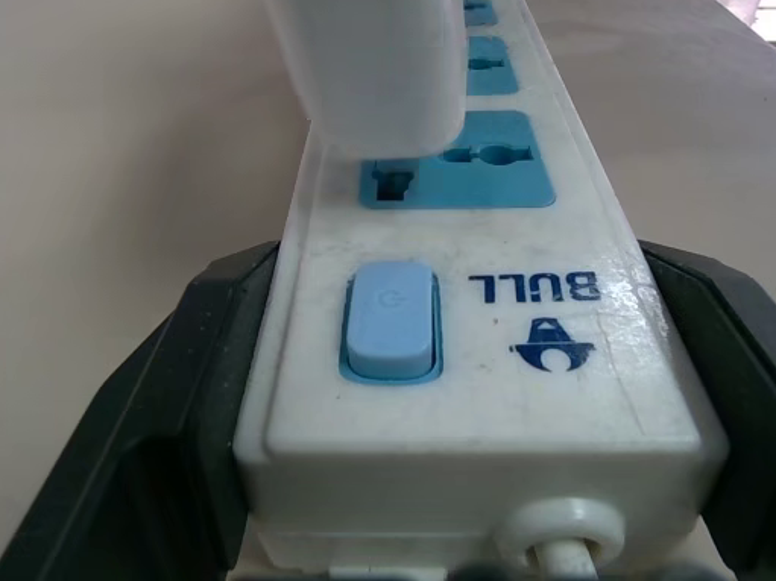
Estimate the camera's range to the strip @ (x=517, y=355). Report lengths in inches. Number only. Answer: 2.9
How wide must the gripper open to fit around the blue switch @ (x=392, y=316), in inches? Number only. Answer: 0.5
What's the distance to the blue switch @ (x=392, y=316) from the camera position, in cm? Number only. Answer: 7.6
